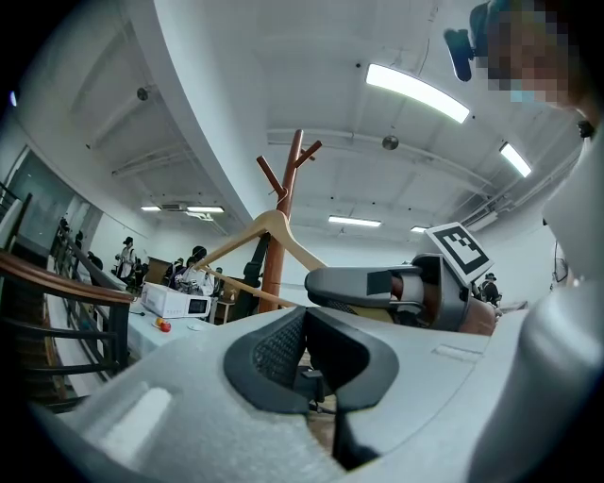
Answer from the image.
Query: What's the camera-distance offset of point (327, 230) beyond point (363, 161)? In m, please.
Result: Just about 2.07 m.
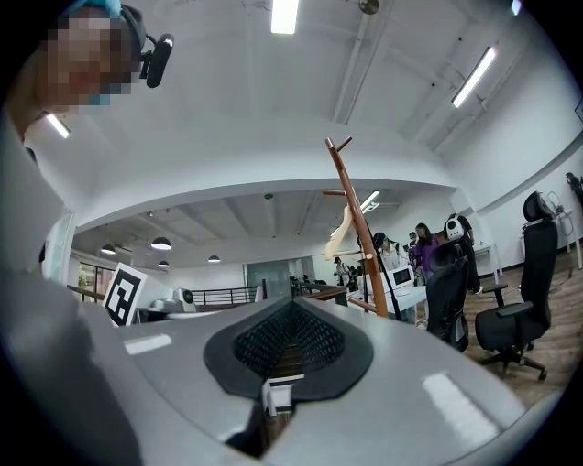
Query: What's the camera-distance offset of point (201, 240) beyond point (170, 196)? In m, please.
Result: Just about 4.50 m.
